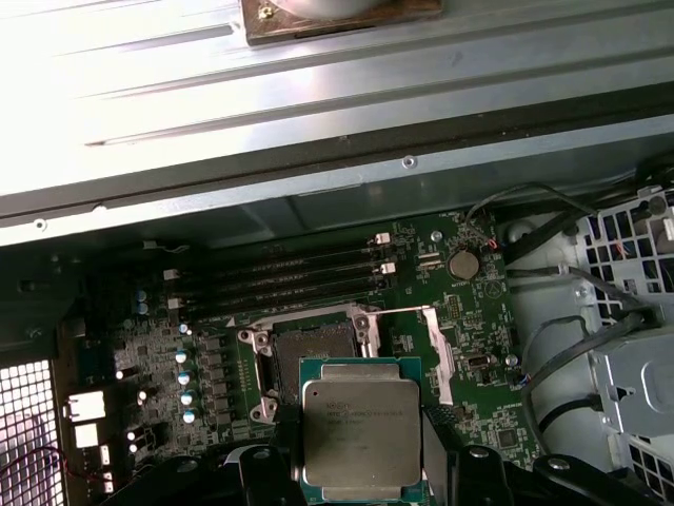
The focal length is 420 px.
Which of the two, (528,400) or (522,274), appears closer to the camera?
(528,400)

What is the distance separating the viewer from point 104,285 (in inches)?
11.75

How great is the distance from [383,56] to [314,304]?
0.194 meters

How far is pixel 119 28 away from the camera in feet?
1.059

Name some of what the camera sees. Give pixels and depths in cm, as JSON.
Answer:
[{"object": "cpu", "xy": [360, 423], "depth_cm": 15.0}]

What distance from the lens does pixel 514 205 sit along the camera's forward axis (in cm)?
30.6

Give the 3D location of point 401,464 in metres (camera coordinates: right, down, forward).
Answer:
(0.023, 0.074, 0.148)

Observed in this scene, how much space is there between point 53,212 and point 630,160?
289 mm

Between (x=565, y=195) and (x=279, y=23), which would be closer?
(x=565, y=195)

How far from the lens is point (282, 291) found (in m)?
0.296

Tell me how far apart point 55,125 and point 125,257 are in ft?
0.449

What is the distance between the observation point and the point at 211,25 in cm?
32.1

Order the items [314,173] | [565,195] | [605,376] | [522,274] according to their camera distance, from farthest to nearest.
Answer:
[522,274], [565,195], [605,376], [314,173]

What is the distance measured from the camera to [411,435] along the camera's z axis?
5.87 inches

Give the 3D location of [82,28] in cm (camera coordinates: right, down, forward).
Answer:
(-20.0, -18.0, 32.4)

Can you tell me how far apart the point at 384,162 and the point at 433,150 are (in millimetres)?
18

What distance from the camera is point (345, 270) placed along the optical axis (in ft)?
0.969

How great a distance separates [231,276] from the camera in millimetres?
298
